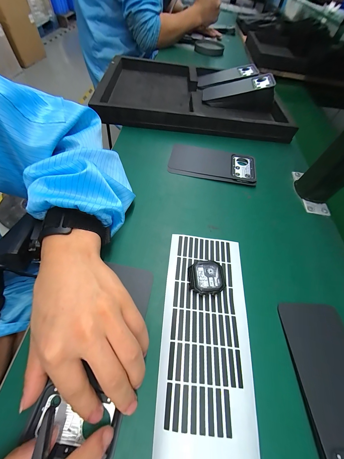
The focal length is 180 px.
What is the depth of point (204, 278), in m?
0.22
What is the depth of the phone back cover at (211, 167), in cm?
34.4
